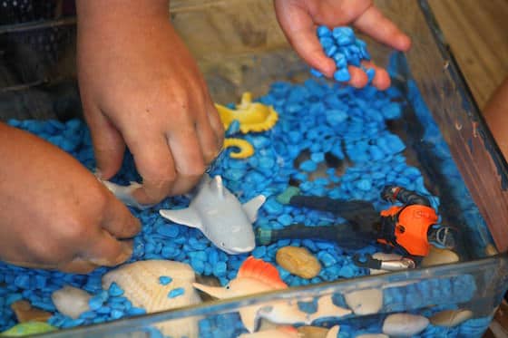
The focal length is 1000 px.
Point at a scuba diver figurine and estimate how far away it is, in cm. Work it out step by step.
Location: (372, 226)
Opposite edges: (259, 229), (452, 233)
Size in pixels = sqrt((452 - 259)^2 + (233 - 229)^2) = 193 px
Real size: about 9.4 cm
Depth = focal length * real size / size in pixels = 1000 * 9.4 / 193 = 48.7 cm
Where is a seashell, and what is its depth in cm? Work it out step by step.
Location: (158, 293)
Opposite edges: (120, 266), (199, 318)
Size in pixels = sqrt((199 - 120)^2 + (318 - 266)^2) = 95 px
Real size: about 4.3 cm
Depth = focal length * real size / size in pixels = 1000 * 4.3 / 95 = 45.3 cm
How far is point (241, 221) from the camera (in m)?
0.48
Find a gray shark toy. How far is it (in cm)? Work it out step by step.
Location: (219, 217)
Opposite edges: (160, 210), (253, 232)
Size in pixels = sqrt((253 - 160)^2 + (232 - 210)^2) = 96 px
Real size: about 4.6 cm
Depth = focal length * real size / size in pixels = 1000 * 4.6 / 96 = 47.9 cm
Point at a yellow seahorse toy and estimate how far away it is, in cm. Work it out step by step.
Location: (247, 122)
Opposite edges: (230, 155), (258, 102)
Size in pixels = sqrt((258 - 230)^2 + (155 - 102)^2) = 60 px
Real size: about 3.3 cm
Depth = focal length * real size / size in pixels = 1000 * 3.3 / 60 = 55.0 cm
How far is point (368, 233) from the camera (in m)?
0.49
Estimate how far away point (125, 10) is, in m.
0.48
